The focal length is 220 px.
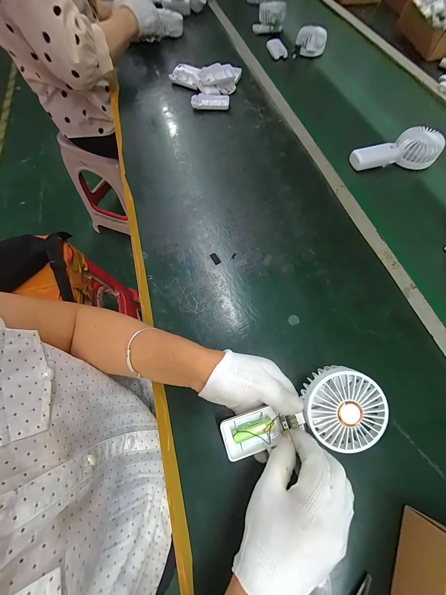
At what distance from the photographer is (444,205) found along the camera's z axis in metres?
0.47

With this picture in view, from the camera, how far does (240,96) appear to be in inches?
23.18

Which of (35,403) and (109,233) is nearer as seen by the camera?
(35,403)

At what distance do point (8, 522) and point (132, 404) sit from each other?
175 millimetres

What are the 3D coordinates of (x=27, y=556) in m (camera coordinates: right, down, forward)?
(-0.146, 0.193, 0.165)

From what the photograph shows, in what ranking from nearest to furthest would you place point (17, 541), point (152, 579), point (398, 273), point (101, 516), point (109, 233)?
point (17, 541)
point (101, 516)
point (152, 579)
point (398, 273)
point (109, 233)

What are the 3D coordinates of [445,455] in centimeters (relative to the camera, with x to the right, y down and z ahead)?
(26.9, 19.1, 26.6)

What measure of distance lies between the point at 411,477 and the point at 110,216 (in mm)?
1294

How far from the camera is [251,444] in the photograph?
0.849 ft

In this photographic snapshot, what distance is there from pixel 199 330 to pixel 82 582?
0.26 m

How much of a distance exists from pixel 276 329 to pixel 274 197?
266 millimetres

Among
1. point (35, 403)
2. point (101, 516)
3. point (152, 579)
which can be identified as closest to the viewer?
point (35, 403)

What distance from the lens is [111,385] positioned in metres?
0.31

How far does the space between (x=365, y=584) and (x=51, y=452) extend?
0.34 m

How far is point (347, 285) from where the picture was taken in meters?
0.36

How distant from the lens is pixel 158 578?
28.7 cm

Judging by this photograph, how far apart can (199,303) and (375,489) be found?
1.045ft

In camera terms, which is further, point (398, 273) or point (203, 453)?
point (398, 273)

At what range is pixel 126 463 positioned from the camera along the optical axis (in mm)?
315

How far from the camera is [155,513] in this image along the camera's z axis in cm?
30.1

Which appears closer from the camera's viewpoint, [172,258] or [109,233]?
[172,258]

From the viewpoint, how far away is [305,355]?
319 millimetres

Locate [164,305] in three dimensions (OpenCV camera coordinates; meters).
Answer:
(-0.095, 0.013, 0.360)
